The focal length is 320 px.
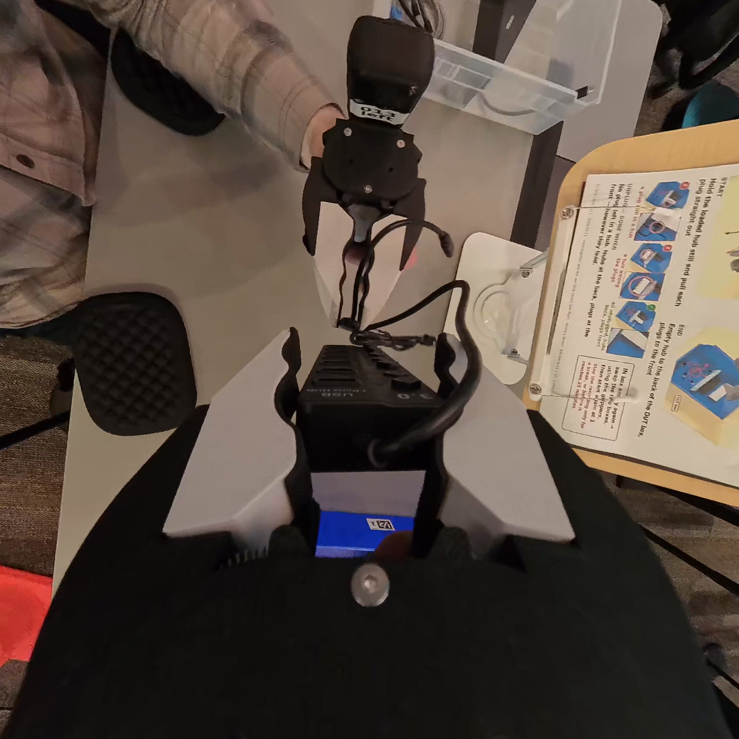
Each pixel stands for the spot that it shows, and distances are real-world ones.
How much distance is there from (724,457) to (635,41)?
65.8 centimetres

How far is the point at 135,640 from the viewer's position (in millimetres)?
44

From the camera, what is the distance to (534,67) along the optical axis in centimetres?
48.1

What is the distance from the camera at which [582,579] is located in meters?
0.06

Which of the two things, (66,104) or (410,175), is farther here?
(66,104)

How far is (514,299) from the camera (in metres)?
0.53

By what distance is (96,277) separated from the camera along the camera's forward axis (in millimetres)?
401

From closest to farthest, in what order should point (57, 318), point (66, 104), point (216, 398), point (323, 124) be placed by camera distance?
point (216, 398), point (323, 124), point (66, 104), point (57, 318)

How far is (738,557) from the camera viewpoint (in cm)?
193.2

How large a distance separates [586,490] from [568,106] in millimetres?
560

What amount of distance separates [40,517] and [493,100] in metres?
1.69

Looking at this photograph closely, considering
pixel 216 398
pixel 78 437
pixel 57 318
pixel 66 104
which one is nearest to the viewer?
pixel 216 398

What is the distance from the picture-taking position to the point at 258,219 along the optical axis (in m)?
0.43

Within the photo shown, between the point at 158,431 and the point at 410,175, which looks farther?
the point at 158,431

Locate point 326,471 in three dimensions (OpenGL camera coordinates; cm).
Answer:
(-1.3, -2.9, -9.2)

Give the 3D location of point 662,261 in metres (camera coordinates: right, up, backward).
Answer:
(0.285, 0.106, -0.312)

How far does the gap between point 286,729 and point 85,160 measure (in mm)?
581

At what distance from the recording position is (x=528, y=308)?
21.14 inches

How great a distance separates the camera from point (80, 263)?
1.421 ft

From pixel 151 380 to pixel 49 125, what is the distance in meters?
0.28

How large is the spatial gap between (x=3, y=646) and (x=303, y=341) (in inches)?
55.67

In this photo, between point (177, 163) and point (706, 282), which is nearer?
point (706, 282)

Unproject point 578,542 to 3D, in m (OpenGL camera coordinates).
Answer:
(0.039, -0.032, -0.060)
